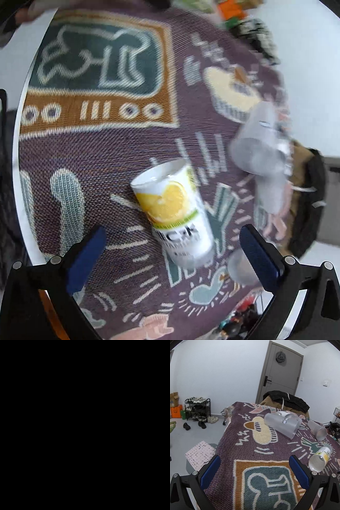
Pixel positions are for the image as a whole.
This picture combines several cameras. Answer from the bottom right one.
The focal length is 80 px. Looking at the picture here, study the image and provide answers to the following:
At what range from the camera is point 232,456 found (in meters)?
0.193

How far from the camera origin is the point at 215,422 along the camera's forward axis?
1.672 meters

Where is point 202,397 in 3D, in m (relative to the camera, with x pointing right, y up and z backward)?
(-1.203, 0.660, -1.544)

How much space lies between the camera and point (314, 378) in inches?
41.31

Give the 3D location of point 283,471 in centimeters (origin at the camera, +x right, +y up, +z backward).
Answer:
(7.5, -12.0, -18.2)

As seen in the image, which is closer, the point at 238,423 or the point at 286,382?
the point at 238,423

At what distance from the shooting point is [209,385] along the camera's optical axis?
144.2 centimetres

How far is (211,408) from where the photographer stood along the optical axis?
1716 mm

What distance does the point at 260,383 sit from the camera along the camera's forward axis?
1574 millimetres

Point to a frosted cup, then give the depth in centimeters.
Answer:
(317,430), 36.7 centimeters

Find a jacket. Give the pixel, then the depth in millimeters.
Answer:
[286, 400], 770 millimeters

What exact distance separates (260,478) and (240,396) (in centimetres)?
173.4

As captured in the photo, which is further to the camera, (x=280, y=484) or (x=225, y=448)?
(x=225, y=448)

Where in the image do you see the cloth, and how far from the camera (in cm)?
(240, 445), 23.6 cm

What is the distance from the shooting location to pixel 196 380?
129.5 cm

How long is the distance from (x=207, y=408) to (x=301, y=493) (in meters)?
1.958

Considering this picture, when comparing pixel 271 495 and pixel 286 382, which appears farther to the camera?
pixel 286 382

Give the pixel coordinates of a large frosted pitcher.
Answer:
(283, 424)

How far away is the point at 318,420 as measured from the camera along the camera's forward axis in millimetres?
1033

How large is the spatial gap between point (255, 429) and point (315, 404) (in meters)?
1.370

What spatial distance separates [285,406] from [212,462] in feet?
2.713
